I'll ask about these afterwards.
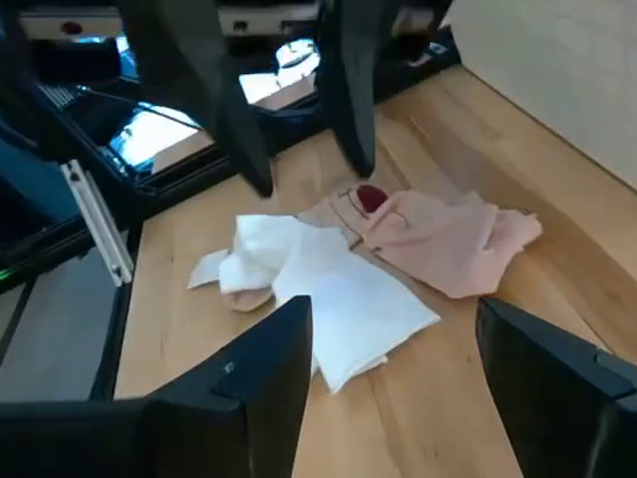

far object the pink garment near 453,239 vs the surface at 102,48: the pink garment near 453,239
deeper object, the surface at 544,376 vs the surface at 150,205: the surface at 150,205
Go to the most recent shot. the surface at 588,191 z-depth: 12.3 in
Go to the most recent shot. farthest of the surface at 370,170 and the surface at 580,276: the surface at 580,276
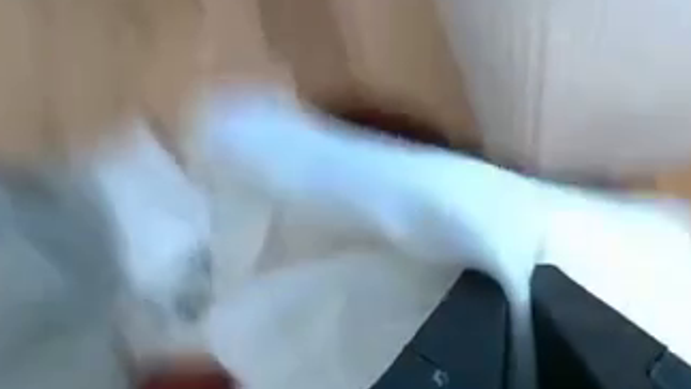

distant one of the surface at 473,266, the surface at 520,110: the surface at 520,110
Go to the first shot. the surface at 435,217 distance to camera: 14.3 in
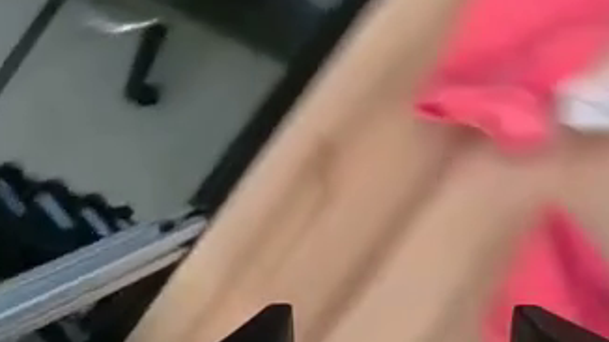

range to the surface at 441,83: 11.4 in
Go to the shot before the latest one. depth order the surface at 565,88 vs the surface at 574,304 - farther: the surface at 565,88
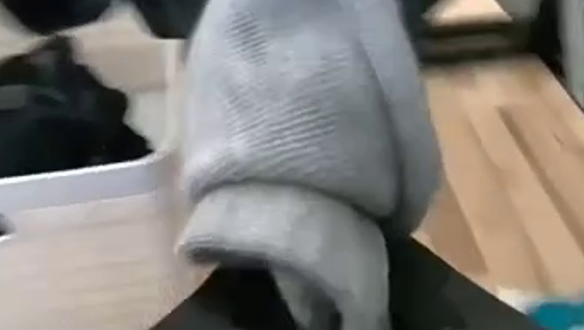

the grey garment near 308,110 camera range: 3.1 in
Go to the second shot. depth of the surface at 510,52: 7.6 in
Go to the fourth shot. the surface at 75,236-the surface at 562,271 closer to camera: the surface at 75,236
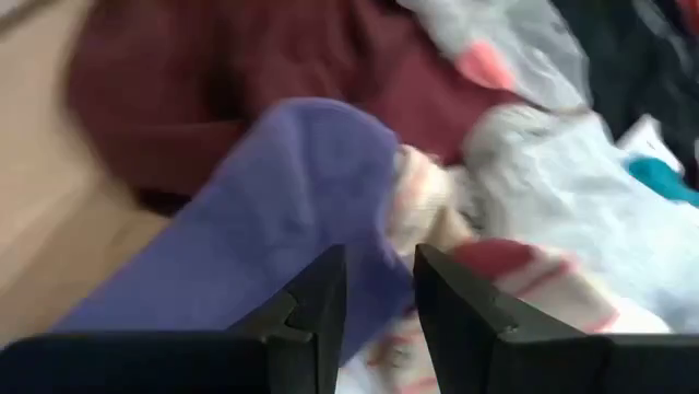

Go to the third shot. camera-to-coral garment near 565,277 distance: 8.6 in
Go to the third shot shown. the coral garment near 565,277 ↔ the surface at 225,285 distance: 6.6 in
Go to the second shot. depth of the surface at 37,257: 13.5 in
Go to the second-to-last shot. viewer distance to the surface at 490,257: 20.1 in
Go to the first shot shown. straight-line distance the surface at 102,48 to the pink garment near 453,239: 9.7 in
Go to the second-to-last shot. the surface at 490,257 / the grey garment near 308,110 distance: 18.6 in
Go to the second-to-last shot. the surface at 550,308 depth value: 17.8 in
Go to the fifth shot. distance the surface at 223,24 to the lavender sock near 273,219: 3.1 in
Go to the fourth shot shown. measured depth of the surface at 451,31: 29.1 in
